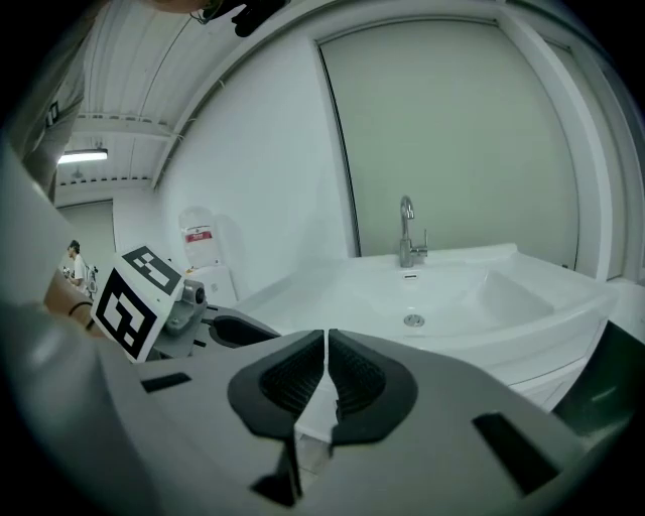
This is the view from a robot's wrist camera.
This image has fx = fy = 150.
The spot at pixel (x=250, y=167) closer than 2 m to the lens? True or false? True.
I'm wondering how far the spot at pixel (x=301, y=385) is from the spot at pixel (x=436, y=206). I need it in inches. Roughly 32.9 in.
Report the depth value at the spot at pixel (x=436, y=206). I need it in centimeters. Roughly 61.5 cm.
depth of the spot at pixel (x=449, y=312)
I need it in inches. Roughly 16.1 in.
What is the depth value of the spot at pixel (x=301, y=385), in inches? Roughly 3.0 in.
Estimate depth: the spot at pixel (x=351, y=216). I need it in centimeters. Roughly 75.6 cm.
